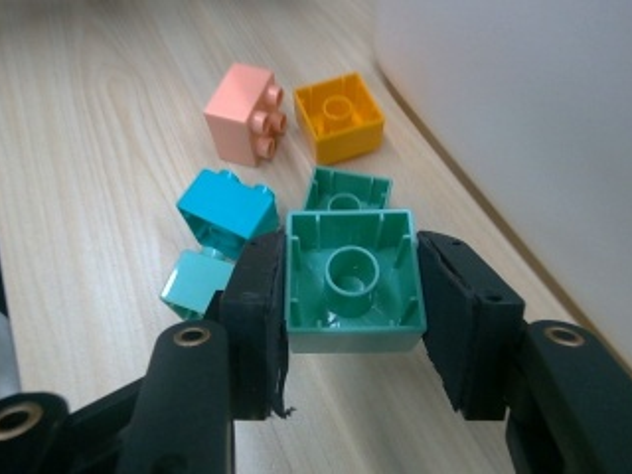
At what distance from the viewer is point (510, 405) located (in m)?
0.074

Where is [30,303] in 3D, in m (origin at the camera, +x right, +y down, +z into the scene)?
(-0.117, 0.027, 0.174)

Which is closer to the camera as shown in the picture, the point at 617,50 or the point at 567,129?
the point at 617,50

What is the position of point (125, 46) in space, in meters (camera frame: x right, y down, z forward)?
(-0.110, -0.110, 0.245)

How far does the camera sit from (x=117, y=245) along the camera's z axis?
18.5cm

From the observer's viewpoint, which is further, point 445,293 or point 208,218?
point 208,218

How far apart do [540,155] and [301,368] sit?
110mm

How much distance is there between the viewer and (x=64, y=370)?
16.0 cm

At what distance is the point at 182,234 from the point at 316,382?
8.5cm

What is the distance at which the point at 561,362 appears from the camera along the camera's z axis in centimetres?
6.2

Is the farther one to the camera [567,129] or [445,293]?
[567,129]

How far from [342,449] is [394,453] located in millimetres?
17

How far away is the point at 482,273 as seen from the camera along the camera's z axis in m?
0.081

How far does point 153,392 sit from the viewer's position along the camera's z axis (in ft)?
0.189

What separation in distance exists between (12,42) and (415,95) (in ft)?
0.777

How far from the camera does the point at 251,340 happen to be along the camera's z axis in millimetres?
74

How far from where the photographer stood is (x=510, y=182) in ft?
0.521

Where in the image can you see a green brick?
(352, 287)
